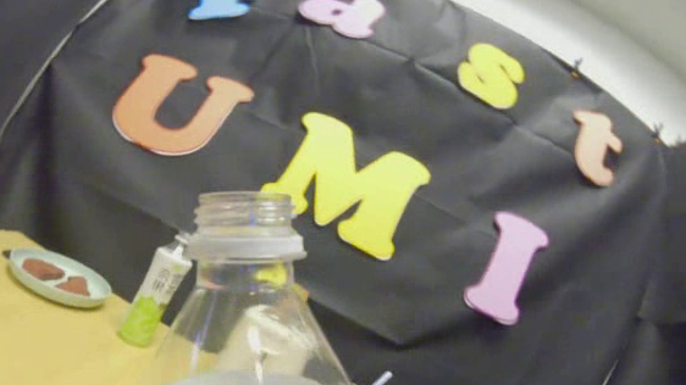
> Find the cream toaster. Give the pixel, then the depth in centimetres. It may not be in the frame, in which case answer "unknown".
unknown
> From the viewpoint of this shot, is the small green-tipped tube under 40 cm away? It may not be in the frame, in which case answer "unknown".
no
